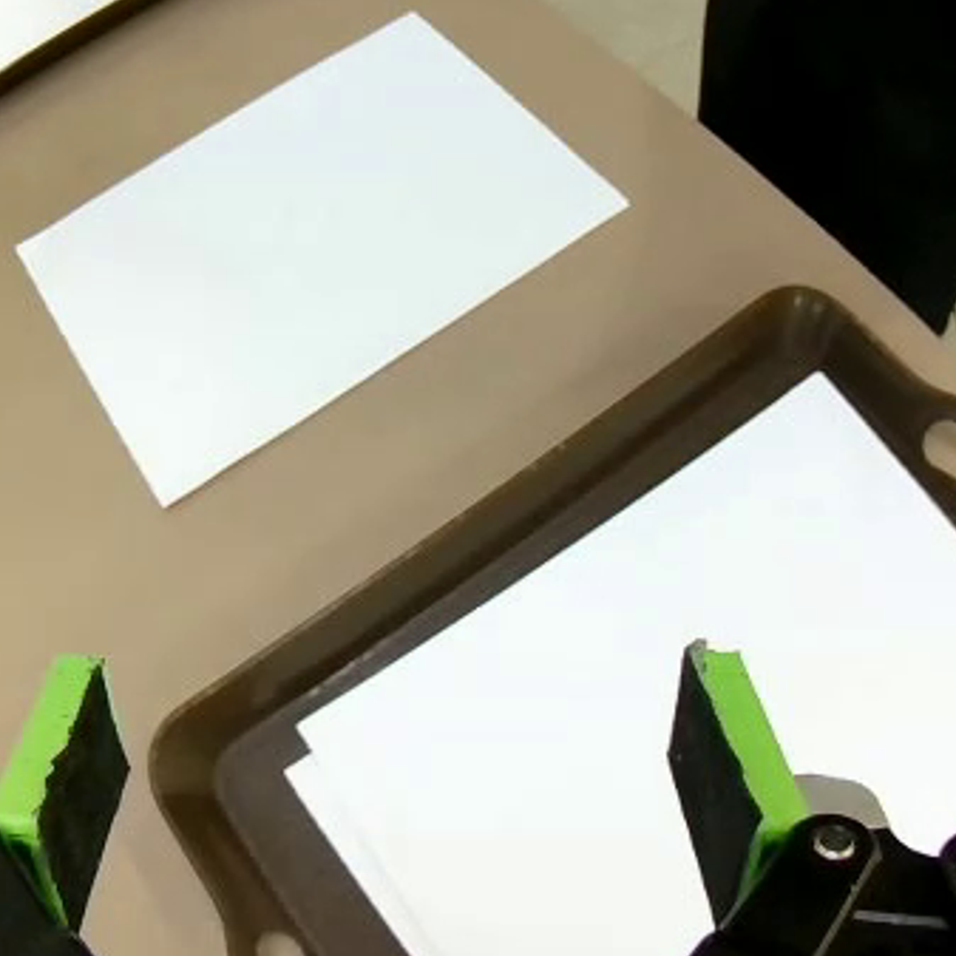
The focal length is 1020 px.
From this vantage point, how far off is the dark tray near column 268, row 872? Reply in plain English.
Depth: 0.401 m.

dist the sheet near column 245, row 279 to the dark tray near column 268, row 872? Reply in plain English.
roughly 0.309 m

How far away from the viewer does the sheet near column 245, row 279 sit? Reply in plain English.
About 0.558 m.

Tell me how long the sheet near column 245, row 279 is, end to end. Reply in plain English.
0.295 m, roughly.

